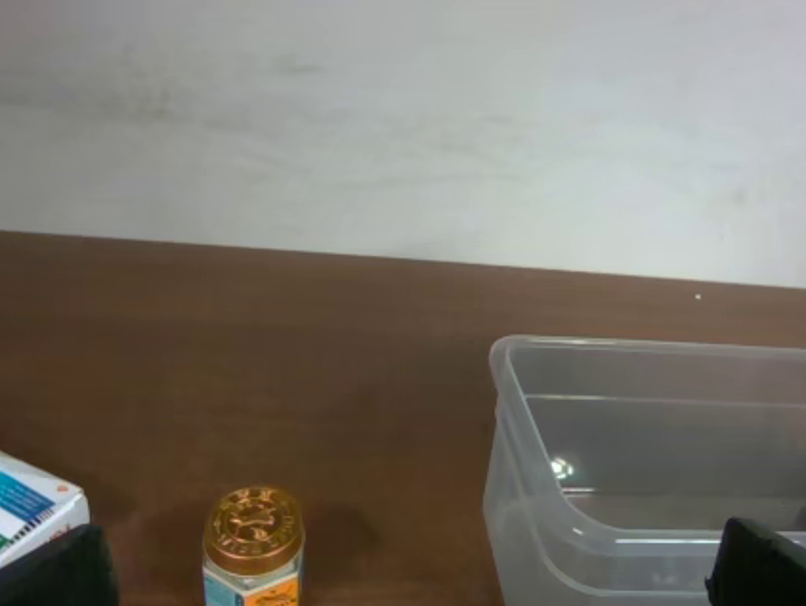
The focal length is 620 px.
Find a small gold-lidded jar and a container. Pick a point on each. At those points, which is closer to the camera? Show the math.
Small gold-lidded jar: at (254, 524), depth ≈ 24.6 cm
Container: at (661, 438), depth ≈ 34.8 cm
Comparison: 24.6 < 34.8
Closer to the camera: small gold-lidded jar
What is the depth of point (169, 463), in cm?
34.4
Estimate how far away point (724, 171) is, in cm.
62.2
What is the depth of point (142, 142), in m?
0.56
